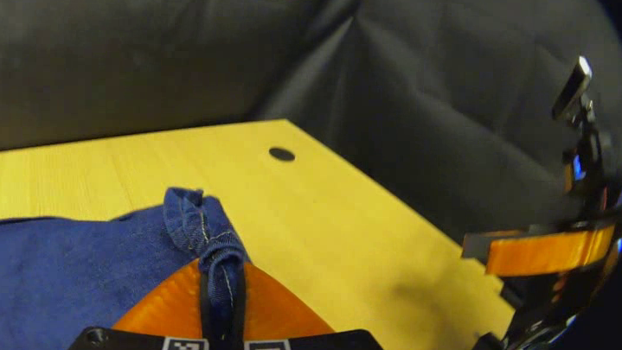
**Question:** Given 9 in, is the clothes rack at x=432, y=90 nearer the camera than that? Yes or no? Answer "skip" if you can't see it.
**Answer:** skip

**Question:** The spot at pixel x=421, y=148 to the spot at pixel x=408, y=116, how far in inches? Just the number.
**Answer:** 3.7

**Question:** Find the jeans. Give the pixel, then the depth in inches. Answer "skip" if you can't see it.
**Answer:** x=48, y=277, 5.8 in

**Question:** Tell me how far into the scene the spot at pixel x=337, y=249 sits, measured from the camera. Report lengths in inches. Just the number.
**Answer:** 15.2

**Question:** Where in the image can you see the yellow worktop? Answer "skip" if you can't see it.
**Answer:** x=334, y=225

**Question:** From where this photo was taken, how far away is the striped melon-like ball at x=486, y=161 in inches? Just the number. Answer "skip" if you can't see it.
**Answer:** skip

